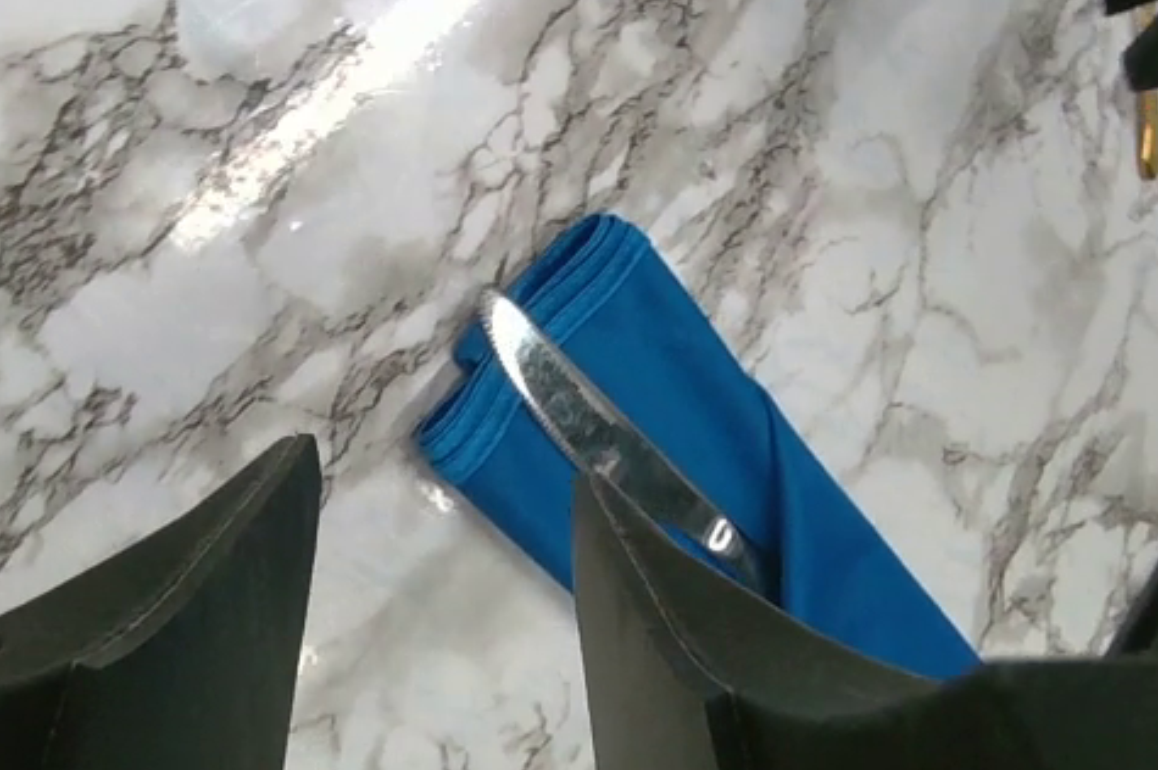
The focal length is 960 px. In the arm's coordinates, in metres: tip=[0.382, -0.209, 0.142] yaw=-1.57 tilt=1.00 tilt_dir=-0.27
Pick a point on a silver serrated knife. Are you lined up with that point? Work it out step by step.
Silver serrated knife: at (600, 442)
Going straight down, the gripper lands at: (288, 473)
Gap right in the image ≈ 0.090 m
Gap up in the image ≈ 0.008 m
Image right, in the arm's axes = (cos(yaw), sin(yaw)) = (cos(-1.57), sin(-1.57)) = (0.001, -1.000)
Image up, in the arm's axes = (-sin(yaw), cos(yaw)) = (1.000, 0.001)
Move = gap right · image right + gap up · image up = 0.090 · (0.001, -1.000) + 0.008 · (1.000, 0.001) = (0.008, -0.090) m
New position = tip + move = (0.382, -0.209) + (0.008, -0.090) = (0.390, -0.299) m
Distance to move = √(0.008² + (-0.090)²) = 0.090 m
Lined up (within 0.02 m)? 0.090 ≥ 0.02, so no
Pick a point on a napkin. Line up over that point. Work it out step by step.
Napkin: at (600, 288)
Going straight down, the gripper lands at: (288, 473)
Gap right in the image ≈ 0.087 m
Gap up in the image ≈ 0.053 m
Image right, in the arm's axes = (cos(yaw), sin(yaw)) = (cos(-1.57), sin(-1.57)) = (0.001, -1.000)
Image up, in the arm's axes = (-sin(yaw), cos(yaw)) = (1.000, 0.001)
Move = gap right · image right + gap up · image up = 0.087 · (0.001, -1.000) + 0.053 · (1.000, 0.001) = (0.053, -0.087) m
New position = tip + move = (0.382, -0.209) + (0.053, -0.087) = (0.435, -0.296) m
Distance to move = √(0.053² + (-0.087)²) = 0.102 m
Lined up before the move (within 0.02 m)? 0.102 ≥ 0.02, so no
